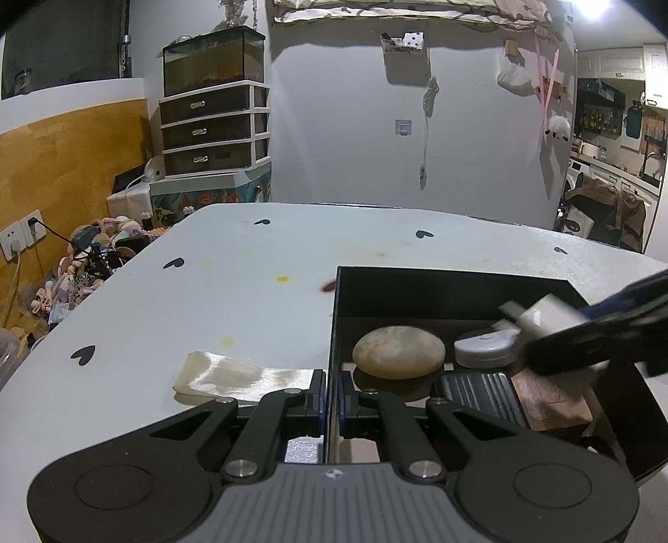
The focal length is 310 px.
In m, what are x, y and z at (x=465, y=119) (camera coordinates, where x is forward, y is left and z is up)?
(0.846, -0.447, 0.628)

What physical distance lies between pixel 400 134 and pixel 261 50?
0.56m

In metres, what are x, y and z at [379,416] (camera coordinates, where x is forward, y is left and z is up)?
(0.098, -0.015, -0.037)

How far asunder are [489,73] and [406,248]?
88.4cm

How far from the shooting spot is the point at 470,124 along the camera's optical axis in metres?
0.85

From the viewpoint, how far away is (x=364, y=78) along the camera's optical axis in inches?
32.51

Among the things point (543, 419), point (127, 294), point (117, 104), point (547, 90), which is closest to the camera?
point (543, 419)

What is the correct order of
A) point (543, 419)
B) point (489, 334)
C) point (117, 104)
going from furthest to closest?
point (117, 104)
point (489, 334)
point (543, 419)

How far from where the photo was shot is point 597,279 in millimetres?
347

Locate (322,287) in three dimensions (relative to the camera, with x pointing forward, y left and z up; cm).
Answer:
(31.9, 1.0, 1.9)

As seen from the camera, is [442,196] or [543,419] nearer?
[543,419]

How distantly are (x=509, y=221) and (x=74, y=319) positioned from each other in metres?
1.26

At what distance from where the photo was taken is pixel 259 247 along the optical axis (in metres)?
0.40

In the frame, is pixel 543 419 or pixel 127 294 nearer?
pixel 543 419

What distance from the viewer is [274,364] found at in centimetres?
23.0

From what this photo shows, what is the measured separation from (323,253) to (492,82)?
3.107 ft

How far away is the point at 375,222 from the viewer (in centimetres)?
47.2

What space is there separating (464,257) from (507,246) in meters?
0.10

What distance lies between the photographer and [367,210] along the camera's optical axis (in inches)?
20.22

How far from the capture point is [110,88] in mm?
697

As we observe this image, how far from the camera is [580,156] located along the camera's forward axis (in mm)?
1782

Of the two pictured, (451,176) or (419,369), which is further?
(451,176)

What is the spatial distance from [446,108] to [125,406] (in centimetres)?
111.7
